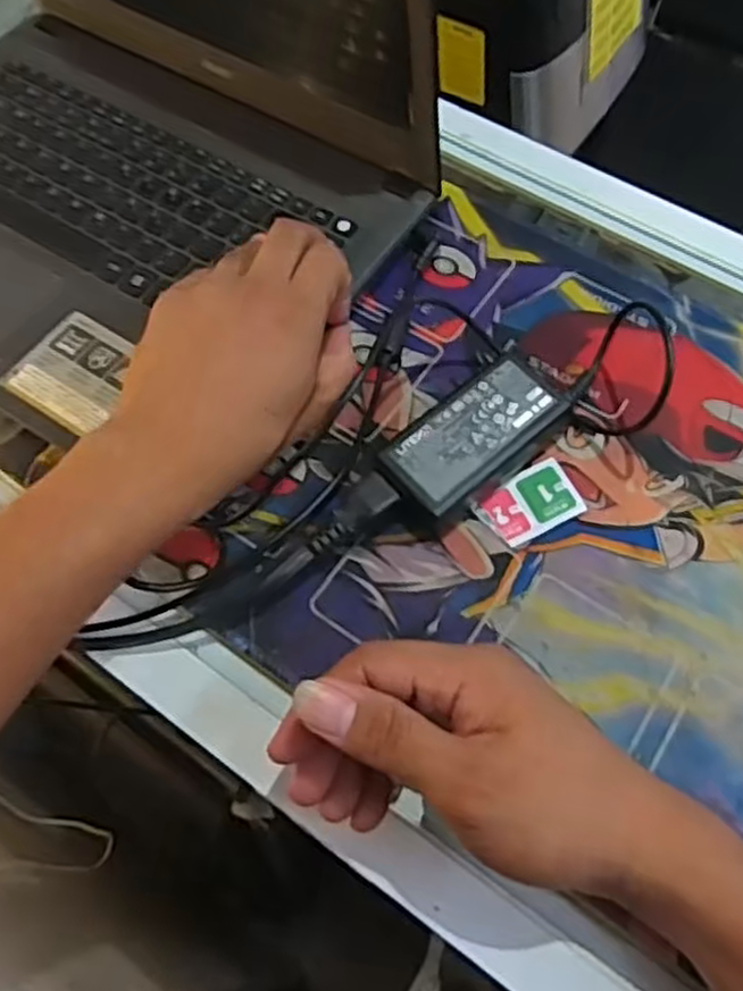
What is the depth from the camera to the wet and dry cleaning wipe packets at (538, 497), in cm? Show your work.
Edges: (491, 532), (570, 479)
Physical span across the view: about 4.7 cm
Span in pixels = sqrt((570 - 491)^2 + (532 - 479)^2) = 95 px
Focal length: about 840 px
Distance from the camera = focal length * physical span / span in pixels = 840 * 4.7 / 95 = 41.6 cm
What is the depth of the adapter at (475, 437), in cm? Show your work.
Edges: (400, 496), (554, 382)
Physical span across the view: about 9.7 cm
Span in pixels = sqrt((554 - 400)^2 + (496 - 382)^2) = 192 px
Distance from the camera = focal length * physical span / span in pixels = 840 * 9.7 / 192 = 42.4 cm
